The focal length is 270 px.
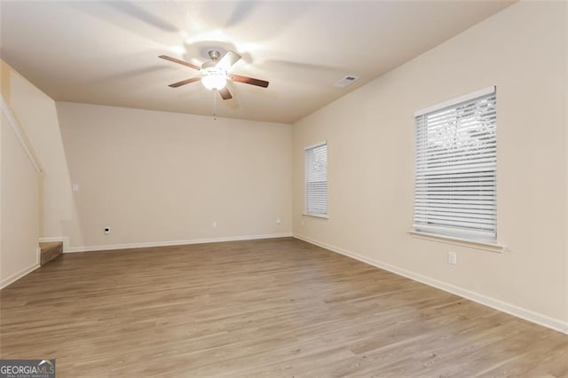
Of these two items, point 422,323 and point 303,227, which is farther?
point 303,227

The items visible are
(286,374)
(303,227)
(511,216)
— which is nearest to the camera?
(286,374)

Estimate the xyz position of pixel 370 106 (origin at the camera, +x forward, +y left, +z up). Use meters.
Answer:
(4.11, -1.31, 1.25)

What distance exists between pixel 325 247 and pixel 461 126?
320cm

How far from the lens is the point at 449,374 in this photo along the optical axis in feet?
5.28

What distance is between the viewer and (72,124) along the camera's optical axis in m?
5.09

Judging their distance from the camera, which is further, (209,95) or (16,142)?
(209,95)

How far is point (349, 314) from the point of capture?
2414 mm

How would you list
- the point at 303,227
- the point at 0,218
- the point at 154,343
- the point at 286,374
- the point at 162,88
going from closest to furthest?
the point at 286,374, the point at 154,343, the point at 0,218, the point at 162,88, the point at 303,227

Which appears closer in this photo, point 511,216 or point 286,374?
point 286,374

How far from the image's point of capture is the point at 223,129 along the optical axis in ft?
20.1

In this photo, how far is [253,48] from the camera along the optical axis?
3.11 m

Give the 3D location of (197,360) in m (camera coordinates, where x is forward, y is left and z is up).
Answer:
(1.76, 0.56, -1.12)

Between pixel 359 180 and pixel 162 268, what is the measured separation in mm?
3292

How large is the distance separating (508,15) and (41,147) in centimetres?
699

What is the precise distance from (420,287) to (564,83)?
89.0 inches

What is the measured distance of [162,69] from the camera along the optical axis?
11.9ft

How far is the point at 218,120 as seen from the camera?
6.07 meters

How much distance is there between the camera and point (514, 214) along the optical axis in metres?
2.40

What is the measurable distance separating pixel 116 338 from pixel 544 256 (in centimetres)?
344

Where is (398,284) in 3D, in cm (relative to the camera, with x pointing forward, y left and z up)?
(318, -135, -112)

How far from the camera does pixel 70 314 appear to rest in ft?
8.00

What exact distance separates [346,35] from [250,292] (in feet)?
9.63
